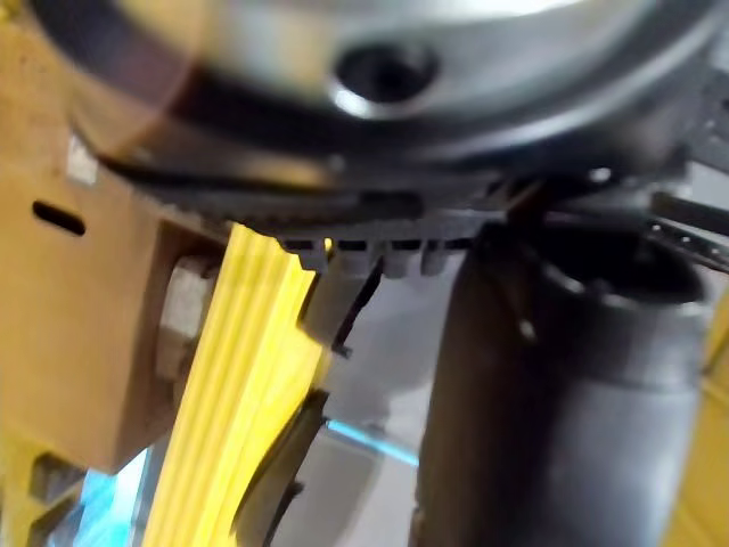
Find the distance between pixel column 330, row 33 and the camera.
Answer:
3.7 cm
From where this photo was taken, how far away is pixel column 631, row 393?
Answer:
4.5 cm
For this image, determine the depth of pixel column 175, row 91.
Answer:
4.1 cm
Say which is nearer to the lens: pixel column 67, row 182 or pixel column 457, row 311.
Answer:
pixel column 457, row 311
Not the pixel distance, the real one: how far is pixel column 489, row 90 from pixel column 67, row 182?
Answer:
59.8 cm
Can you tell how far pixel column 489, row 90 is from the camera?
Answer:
4.0 cm
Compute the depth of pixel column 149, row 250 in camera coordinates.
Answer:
44.6 cm
